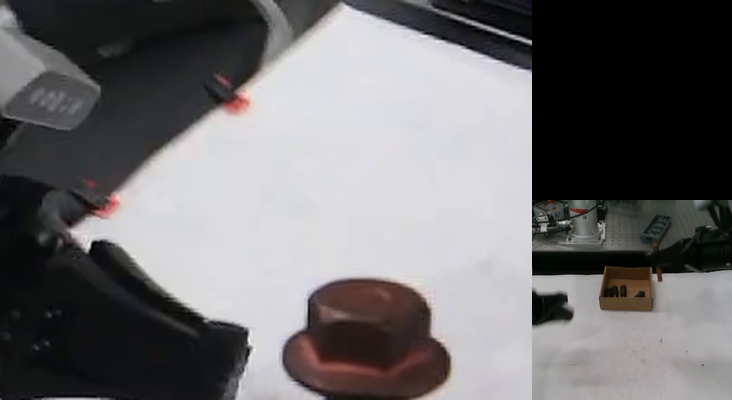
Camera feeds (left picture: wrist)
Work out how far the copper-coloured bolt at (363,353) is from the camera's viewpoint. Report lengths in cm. about 9.9 centimetres
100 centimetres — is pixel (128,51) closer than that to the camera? no
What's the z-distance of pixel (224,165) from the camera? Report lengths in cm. about 70.0 centimetres
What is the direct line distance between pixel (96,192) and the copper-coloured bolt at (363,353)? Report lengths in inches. about 26.2 inches
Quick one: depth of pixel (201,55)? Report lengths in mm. about 1600 millimetres
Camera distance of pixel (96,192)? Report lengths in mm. about 747 millimetres
